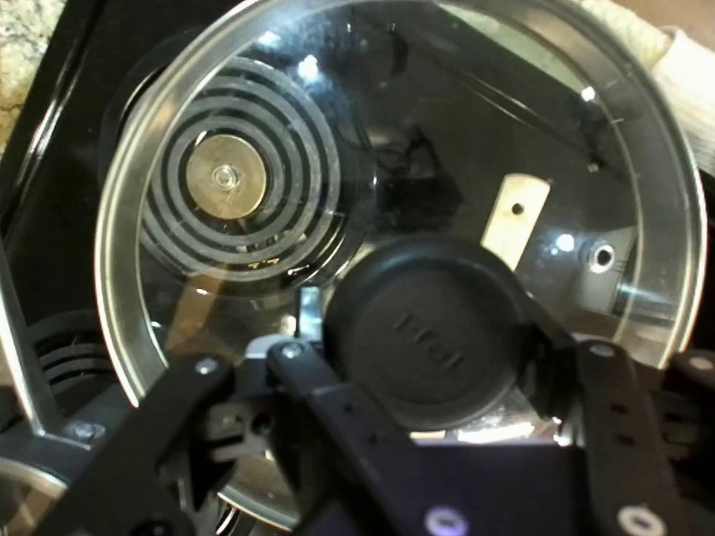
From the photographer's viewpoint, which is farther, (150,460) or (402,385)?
(402,385)

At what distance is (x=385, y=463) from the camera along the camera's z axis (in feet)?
0.273

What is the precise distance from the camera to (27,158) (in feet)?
1.174

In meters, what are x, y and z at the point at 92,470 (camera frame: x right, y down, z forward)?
(-0.043, 0.033, 0.085)

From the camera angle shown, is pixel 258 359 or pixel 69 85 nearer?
pixel 258 359

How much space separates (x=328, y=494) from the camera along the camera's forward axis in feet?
0.292

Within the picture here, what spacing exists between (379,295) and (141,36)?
286 millimetres

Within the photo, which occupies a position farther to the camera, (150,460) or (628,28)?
(628,28)

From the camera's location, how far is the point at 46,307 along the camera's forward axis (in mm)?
387

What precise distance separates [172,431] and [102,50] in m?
0.327

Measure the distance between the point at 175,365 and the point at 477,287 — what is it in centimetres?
8.0

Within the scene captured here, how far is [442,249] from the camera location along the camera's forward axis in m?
0.150

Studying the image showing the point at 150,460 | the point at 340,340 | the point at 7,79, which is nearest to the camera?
the point at 150,460

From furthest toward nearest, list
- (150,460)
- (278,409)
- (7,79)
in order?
(7,79), (278,409), (150,460)

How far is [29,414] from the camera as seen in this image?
0.934 ft

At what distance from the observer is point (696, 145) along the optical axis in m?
0.409

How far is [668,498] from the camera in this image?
77mm

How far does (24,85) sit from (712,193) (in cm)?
48.1

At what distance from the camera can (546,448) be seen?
0.326ft

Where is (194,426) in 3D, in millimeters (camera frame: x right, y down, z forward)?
(-31, 30, 101)

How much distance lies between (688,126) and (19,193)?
0.468 meters

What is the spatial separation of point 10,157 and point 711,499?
41.0 cm

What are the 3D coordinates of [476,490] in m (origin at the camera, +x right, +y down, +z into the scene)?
(0.019, 0.035, 0.088)
